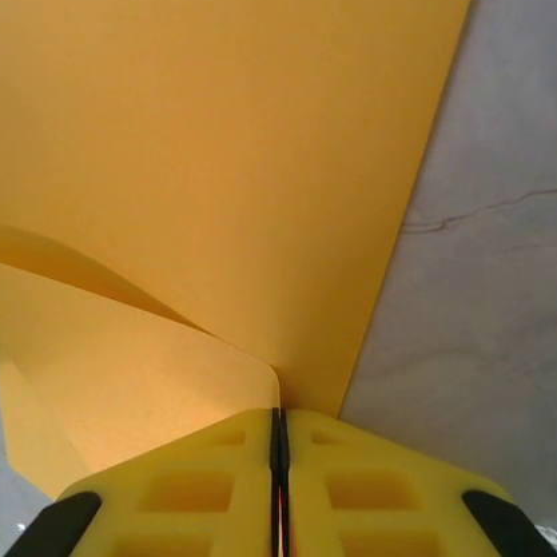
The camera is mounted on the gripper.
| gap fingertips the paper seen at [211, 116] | 6 cm |
